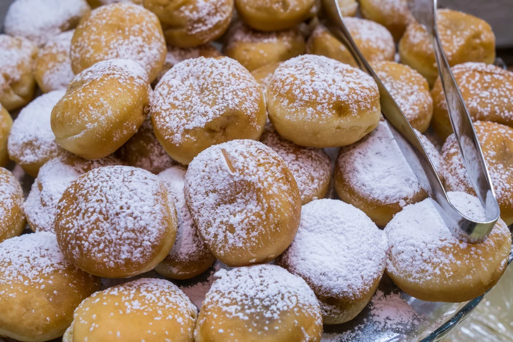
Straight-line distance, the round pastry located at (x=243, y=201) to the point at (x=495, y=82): 212mm.
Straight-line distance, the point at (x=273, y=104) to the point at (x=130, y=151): 99mm.
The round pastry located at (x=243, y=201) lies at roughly 297mm from the camera.
